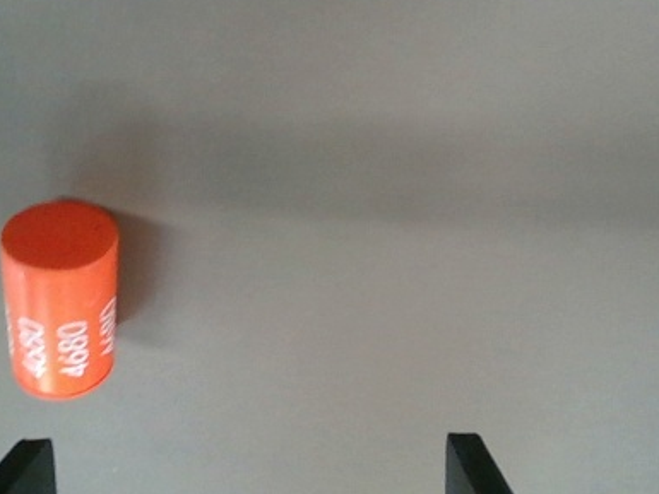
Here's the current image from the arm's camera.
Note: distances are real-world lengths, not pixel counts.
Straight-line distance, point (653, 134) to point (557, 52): 4.4 cm.
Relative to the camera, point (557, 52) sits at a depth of 20.9 cm.
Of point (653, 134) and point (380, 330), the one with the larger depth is point (380, 330).
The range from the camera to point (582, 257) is 25.5 cm.
